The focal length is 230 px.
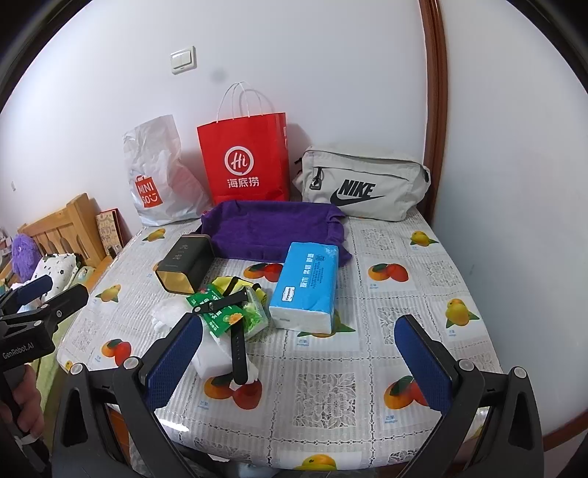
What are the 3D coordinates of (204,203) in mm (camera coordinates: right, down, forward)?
(-294, -144, 651)

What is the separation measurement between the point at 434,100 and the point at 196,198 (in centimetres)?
81.4

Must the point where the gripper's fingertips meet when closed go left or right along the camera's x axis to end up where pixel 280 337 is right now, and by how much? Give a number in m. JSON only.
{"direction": "left", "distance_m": 0.029}

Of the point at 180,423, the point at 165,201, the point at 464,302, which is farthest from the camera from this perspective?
the point at 165,201

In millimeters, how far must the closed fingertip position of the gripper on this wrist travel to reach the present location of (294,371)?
199

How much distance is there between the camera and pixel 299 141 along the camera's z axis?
0.656m

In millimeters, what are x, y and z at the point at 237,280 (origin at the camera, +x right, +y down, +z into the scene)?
(-111, 54, 398)

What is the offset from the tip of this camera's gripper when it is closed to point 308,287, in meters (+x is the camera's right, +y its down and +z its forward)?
(0.013, 0.018, 0.200)

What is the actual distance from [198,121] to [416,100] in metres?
0.717

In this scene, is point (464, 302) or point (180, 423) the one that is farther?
point (464, 302)

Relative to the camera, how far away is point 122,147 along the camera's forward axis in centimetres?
62.4

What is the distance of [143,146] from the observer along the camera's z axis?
1.487ft

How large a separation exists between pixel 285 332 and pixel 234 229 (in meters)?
0.337

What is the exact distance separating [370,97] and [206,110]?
52.1 centimetres

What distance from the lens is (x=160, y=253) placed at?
51.4 cm

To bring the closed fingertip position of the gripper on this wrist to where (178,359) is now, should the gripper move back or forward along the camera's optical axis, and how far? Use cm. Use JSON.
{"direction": "back", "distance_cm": 5.2}

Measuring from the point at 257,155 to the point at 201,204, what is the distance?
235mm

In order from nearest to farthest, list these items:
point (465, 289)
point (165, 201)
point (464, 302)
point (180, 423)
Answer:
1. point (180, 423)
2. point (464, 302)
3. point (465, 289)
4. point (165, 201)

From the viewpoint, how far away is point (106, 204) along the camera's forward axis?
2.489 feet

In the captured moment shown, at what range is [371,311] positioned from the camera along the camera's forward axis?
1.160 feet

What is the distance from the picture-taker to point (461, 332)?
291 millimetres

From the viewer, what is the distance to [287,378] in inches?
10.66

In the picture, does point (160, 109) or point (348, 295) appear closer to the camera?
point (348, 295)

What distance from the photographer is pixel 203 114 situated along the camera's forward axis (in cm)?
58.9

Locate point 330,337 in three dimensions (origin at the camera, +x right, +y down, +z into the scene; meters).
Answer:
(0.048, 0.131, 0.322)

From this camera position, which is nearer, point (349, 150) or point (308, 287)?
point (308, 287)

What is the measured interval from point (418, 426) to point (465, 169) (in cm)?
64.1
